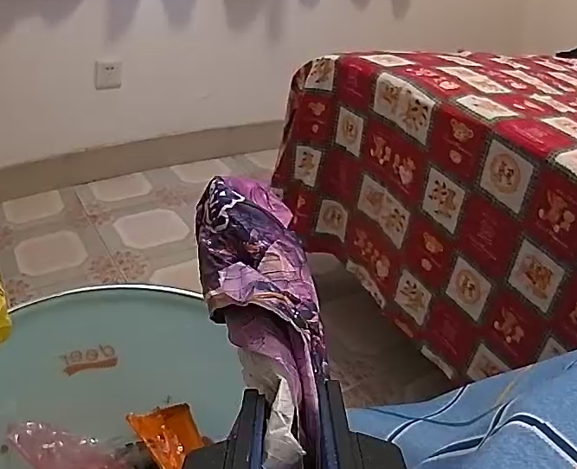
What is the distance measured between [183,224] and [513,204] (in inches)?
40.84

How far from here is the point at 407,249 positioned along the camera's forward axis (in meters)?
0.905

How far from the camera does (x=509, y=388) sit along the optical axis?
36.5 cm

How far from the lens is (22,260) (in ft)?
4.275

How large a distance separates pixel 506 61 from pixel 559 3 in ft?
5.702

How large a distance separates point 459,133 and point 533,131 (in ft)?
0.369

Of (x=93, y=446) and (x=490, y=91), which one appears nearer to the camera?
(x=93, y=446)

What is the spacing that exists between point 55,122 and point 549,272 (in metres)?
1.469

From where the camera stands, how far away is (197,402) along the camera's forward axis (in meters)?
0.342

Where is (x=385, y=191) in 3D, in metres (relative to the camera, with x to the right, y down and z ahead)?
(0.169, -0.076, 0.925)

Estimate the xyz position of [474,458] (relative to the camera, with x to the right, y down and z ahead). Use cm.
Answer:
(8.6, 10.2, 22.1)

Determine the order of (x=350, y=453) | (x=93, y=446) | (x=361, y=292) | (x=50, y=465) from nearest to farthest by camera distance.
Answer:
(x=350, y=453)
(x=50, y=465)
(x=93, y=446)
(x=361, y=292)

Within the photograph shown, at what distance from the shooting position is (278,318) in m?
0.127

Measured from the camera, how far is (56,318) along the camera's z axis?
29.8cm

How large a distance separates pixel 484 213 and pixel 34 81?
1.345m

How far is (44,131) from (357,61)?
1086 mm

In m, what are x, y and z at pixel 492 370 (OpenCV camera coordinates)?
(0.321, 0.210, 0.777)

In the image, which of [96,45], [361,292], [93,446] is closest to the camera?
[93,446]

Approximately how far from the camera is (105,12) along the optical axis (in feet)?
4.815

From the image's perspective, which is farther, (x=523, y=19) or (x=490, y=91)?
(x=523, y=19)

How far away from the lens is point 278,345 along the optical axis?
4.74 inches

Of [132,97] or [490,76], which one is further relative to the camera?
[132,97]

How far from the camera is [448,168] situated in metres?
0.781
